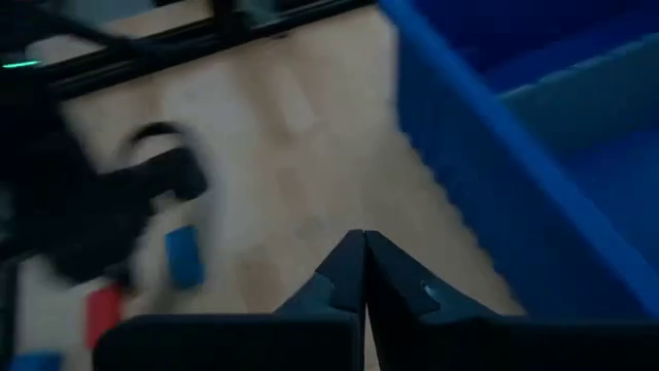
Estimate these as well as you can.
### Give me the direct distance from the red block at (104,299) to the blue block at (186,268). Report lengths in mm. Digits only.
97

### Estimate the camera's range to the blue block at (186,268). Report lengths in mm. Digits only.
367

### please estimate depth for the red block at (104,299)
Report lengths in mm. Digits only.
365

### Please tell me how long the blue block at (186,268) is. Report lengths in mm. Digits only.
70

